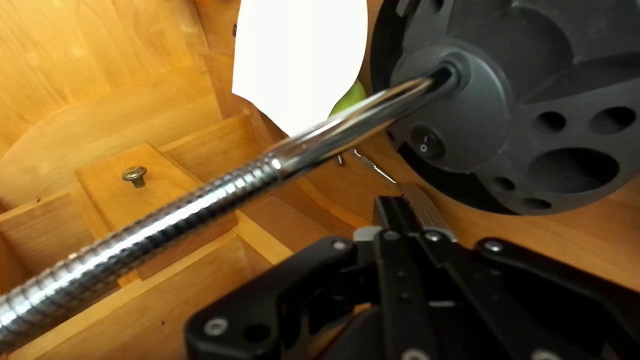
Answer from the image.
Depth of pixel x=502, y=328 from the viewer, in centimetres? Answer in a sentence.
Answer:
The distance from the camera to pixel x=502, y=328 is 7.7 centimetres.
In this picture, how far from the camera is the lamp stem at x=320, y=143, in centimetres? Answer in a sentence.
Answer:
The lamp stem at x=320, y=143 has a depth from the camera of 12.8 centimetres.
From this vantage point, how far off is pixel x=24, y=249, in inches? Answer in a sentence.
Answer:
From where the picture was taken, pixel x=24, y=249 is about 15.5 inches away.
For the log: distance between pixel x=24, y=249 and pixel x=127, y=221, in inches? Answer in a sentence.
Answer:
The direct distance between pixel x=24, y=249 and pixel x=127, y=221 works out to 7.2 inches.
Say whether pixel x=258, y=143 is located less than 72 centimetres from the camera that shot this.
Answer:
Yes.
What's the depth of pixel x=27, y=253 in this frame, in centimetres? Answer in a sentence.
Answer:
The distance from the camera to pixel x=27, y=253 is 39.7 centimetres.
